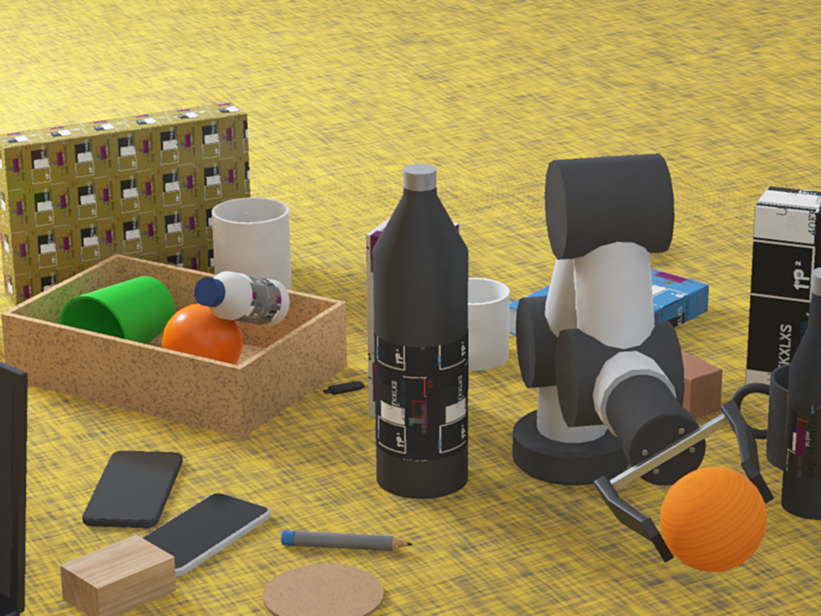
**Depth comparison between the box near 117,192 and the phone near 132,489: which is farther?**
box

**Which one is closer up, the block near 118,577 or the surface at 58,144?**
block near 118,577

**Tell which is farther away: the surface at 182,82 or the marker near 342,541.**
surface at 182,82

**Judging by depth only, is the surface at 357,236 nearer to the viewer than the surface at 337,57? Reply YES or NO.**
YES

